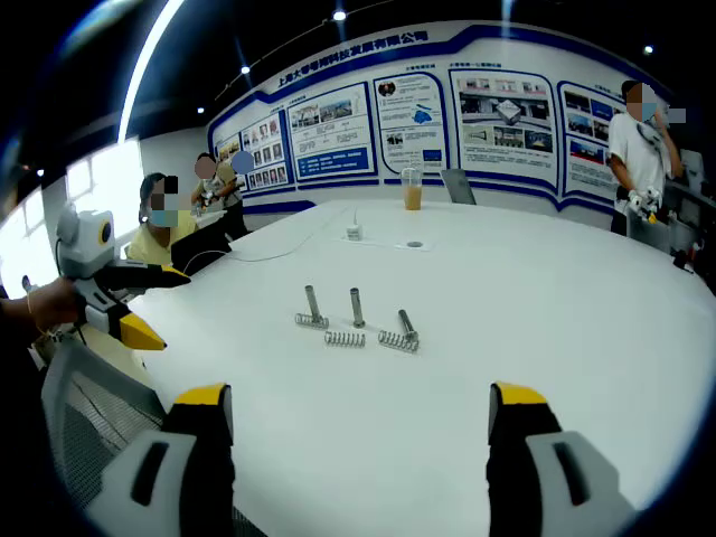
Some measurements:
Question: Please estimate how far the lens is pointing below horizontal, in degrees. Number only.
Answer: 26

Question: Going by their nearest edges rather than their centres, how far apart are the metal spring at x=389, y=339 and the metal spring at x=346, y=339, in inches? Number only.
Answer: 0.7

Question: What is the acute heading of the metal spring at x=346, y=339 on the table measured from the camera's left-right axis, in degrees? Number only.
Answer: 11

